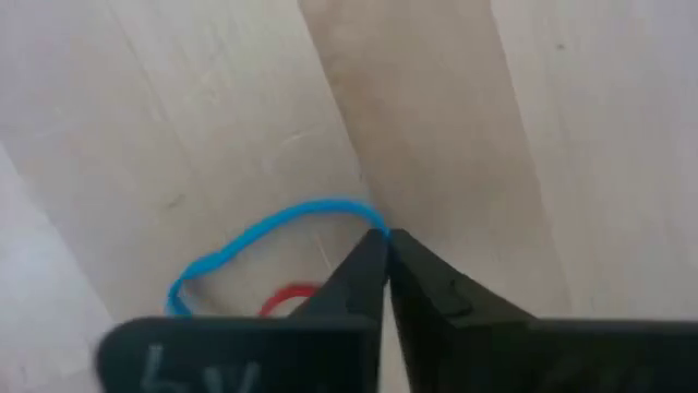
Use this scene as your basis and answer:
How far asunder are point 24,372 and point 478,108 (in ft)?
0.527

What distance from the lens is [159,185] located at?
98mm

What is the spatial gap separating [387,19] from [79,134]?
87mm

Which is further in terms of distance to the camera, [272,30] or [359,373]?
[272,30]

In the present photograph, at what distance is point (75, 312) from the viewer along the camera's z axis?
0.108m

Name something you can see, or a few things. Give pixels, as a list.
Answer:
- red band (289, 295)
- blue rubber band (260, 231)

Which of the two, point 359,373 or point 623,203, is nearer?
point 359,373

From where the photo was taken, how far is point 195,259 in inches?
4.08

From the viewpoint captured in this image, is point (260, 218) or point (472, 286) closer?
point (472, 286)

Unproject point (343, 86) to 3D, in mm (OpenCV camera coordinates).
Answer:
(-1, -28, 92)

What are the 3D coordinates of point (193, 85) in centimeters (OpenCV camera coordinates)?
(-4.0, -2.9, 9.2)

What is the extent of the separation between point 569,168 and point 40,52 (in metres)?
0.142

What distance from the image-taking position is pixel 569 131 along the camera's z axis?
9.5 centimetres

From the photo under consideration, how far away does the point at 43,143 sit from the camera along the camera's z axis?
3.74 inches

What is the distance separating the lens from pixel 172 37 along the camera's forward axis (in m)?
0.089

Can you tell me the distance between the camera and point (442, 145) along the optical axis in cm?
9.6

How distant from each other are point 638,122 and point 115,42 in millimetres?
138

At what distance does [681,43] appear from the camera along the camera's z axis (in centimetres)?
8.9
